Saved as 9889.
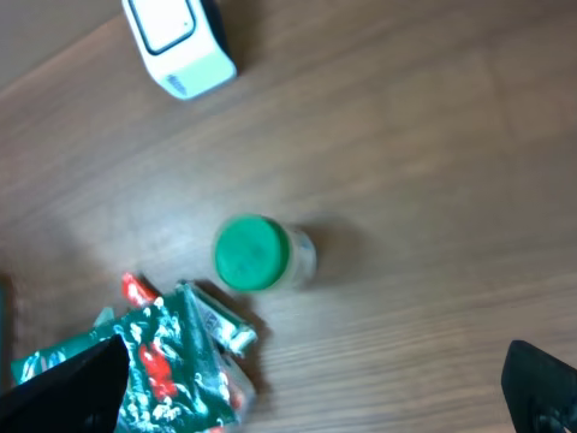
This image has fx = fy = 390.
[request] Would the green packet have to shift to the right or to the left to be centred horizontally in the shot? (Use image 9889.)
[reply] Right.
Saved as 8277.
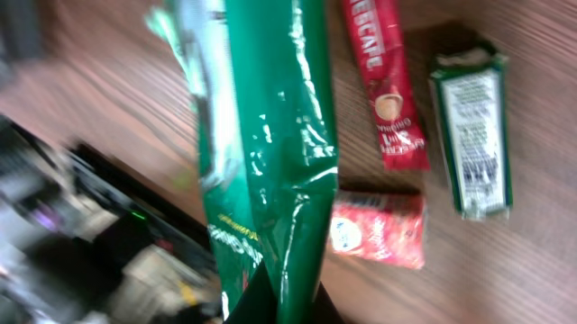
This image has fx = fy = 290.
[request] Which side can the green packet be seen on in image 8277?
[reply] Right.
